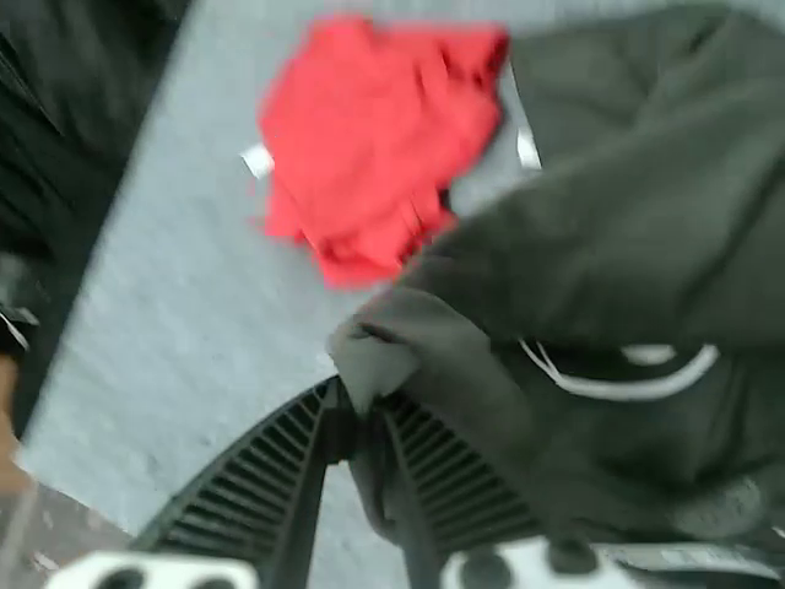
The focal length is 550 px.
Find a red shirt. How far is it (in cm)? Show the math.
Pixel: (367, 147)
Edge pixels: (368, 284), (389, 27)
Size in pixels = √((389 − 368)² + (284 − 27)²) = 258 px
Actual size ≈ 17.1 cm
Distance = focal length × actual size / size in pixels = 550 × 17.1 / 258 = 36.5 cm
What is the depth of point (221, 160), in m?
0.418
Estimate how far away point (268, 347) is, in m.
0.365
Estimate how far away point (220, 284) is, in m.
0.392
